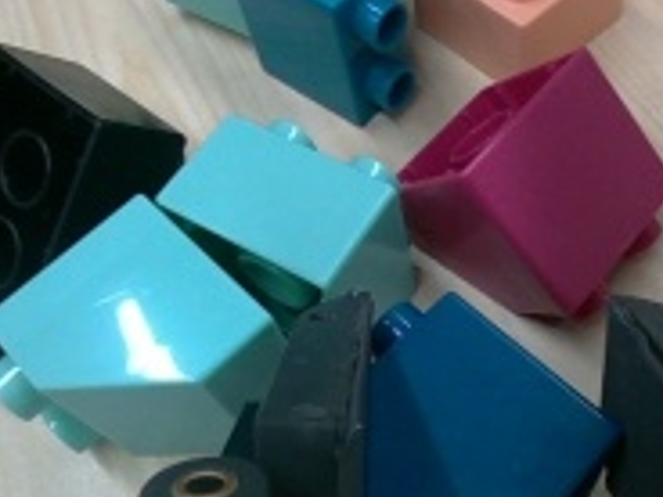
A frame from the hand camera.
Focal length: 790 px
Report the depth value at the point at 398,286.
0.116 metres

What's the z-distance of the point at 502,12 from the camera?
0.145 metres

The point at 398,286 to the magenta brick seen at 542,185, how far?
0.027 metres

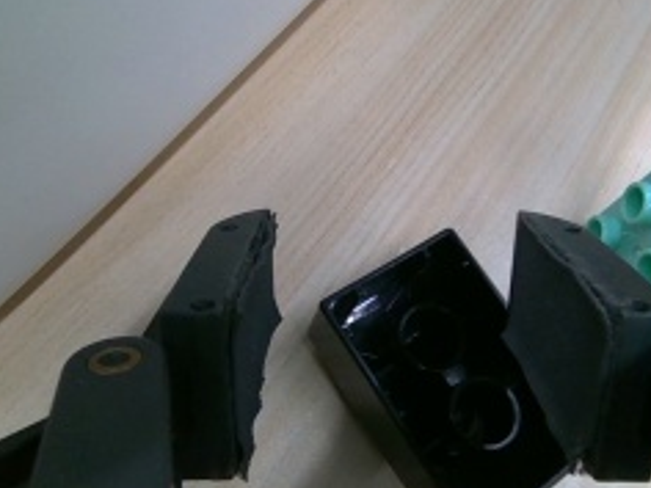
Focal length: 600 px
Report the depth value at the point at 459,230.
0.145 metres

What's the z-distance of the point at 542,62 from the camera?
0.173 metres

The point at 255,81 to the black brick seen at 437,384, how far?
0.094 metres

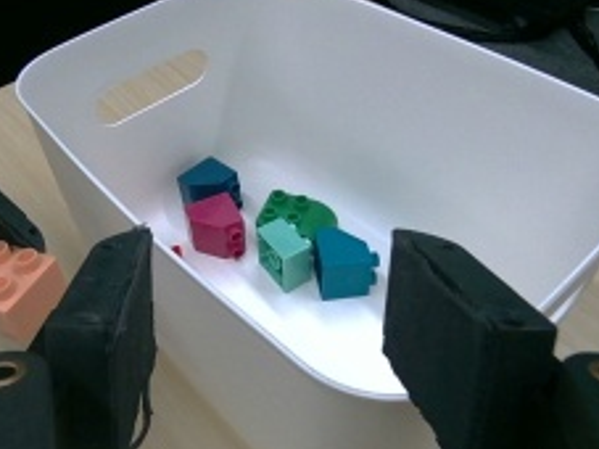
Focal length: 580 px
Report the depth value at the point at 550,30.
1.782 metres

What's the z-distance of the bin seen at 507,64 from the camera?
0.278 metres

The point at 481,318 to the bin seen at 507,64, how far?
0.231 metres

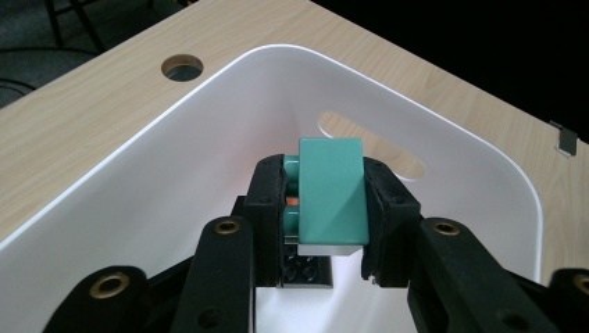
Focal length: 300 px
Report the depth value at the point at 300,178.
0.097 metres

What's the z-distance of the teal brick seen at 331,194 from the camera?
0.094 metres

The teal brick seen at 331,194 to the point at 189,190, how far?
0.137 metres

